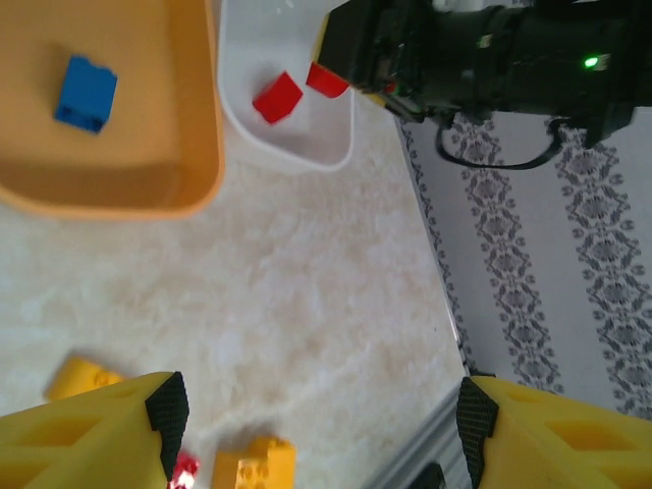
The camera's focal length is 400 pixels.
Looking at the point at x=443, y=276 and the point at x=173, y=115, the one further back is the point at x=443, y=276.
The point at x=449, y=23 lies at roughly 24 centimetres from the camera.
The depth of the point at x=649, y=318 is 51 centimetres.
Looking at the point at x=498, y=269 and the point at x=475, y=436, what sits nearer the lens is the point at x=475, y=436.
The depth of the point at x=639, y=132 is 47 centimetres.
